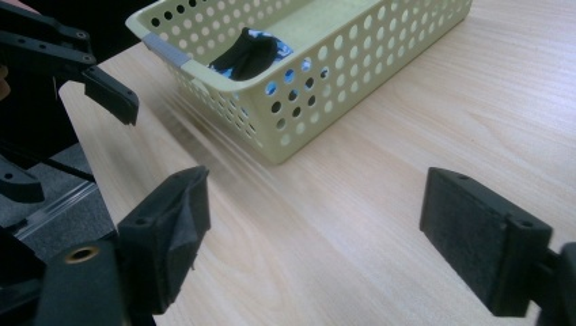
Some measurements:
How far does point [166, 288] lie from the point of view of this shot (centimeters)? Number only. 6.9
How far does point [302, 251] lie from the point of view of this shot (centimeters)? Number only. 18.5
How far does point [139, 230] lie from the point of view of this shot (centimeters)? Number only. 6.3
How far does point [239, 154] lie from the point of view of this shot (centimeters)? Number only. 25.0
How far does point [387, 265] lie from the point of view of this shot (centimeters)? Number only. 16.8
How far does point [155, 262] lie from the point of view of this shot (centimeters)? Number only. 6.5
